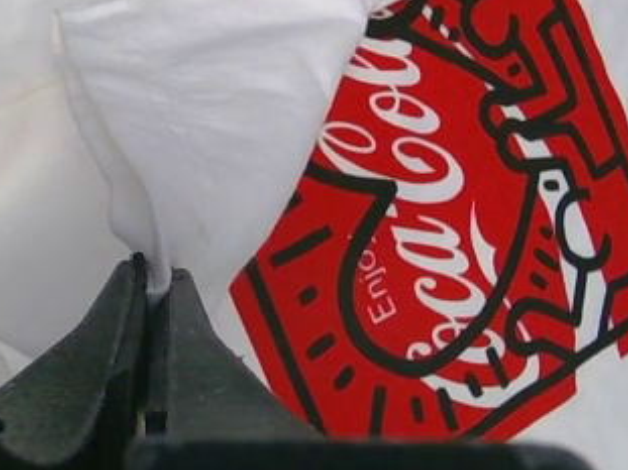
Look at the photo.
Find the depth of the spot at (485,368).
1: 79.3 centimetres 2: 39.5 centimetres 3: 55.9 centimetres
2: 39.5 centimetres
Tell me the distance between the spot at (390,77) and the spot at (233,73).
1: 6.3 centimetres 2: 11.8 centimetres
2: 11.8 centimetres
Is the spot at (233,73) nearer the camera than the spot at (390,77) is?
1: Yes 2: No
1: Yes
